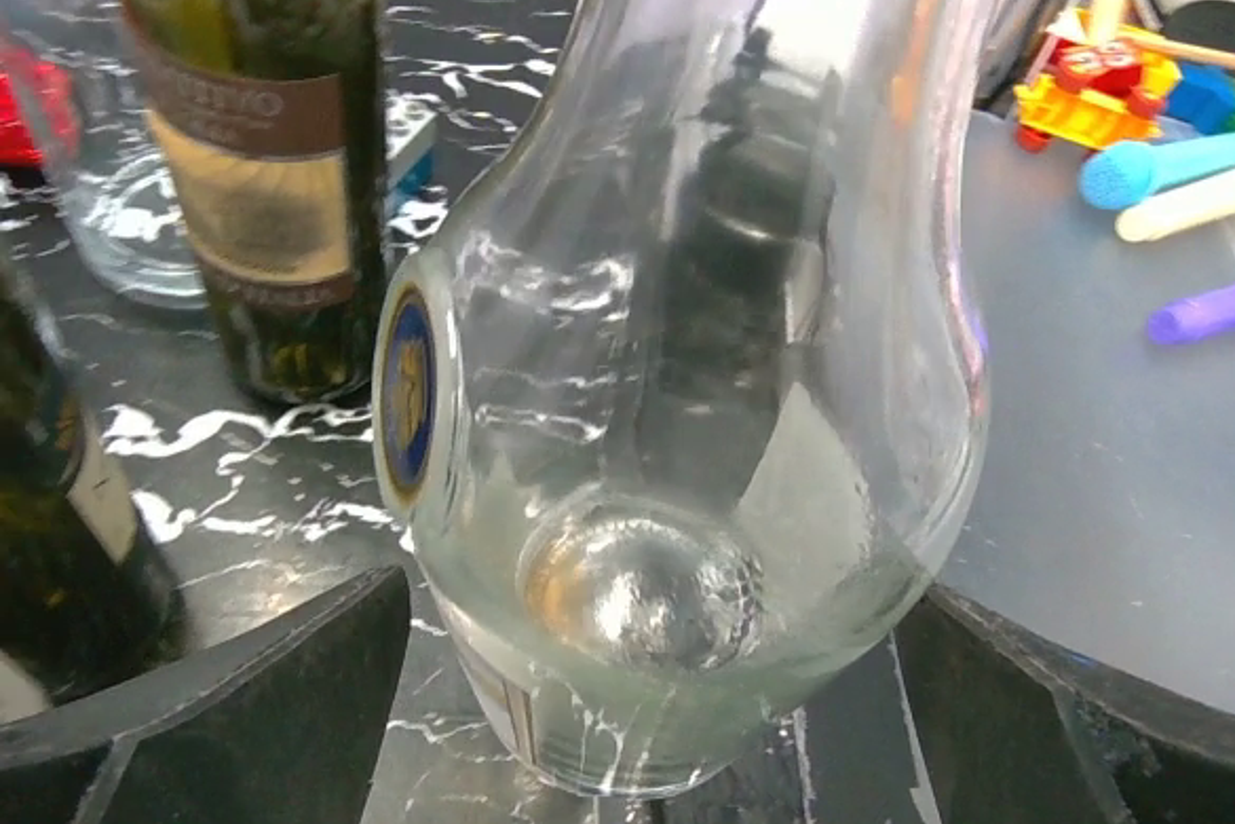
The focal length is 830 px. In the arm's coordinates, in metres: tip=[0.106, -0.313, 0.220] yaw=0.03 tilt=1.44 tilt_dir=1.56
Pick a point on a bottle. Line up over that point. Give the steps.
Bottle: pixel (264, 72)
Spot straight below the gripper: (515, 809)
Offset right in the image: about -0.107 m
Offset up in the image: about 0.159 m
Image right, in the arm's axes = (cos(yaw), sin(yaw)) = (cos(0.03), sin(0.03)) = (1.000, 0.030)
Image up, in the arm's axes = (-sin(yaw), cos(yaw)) = (-0.030, 1.000)
Move = offset right * image right + offset up * image up = -0.107 * (1.000, 0.030) + 0.159 * (-0.030, 1.000) = (-0.112, 0.156) m
New position = tip + move = (0.106, -0.313) + (-0.112, 0.156) = (-0.006, -0.157) m
Distance to move = sqrt((-0.112)^2 + 0.156^2) = 0.192 m
Lined up to begin with (within 0.02 m)? 0.192 >= 0.02, so no
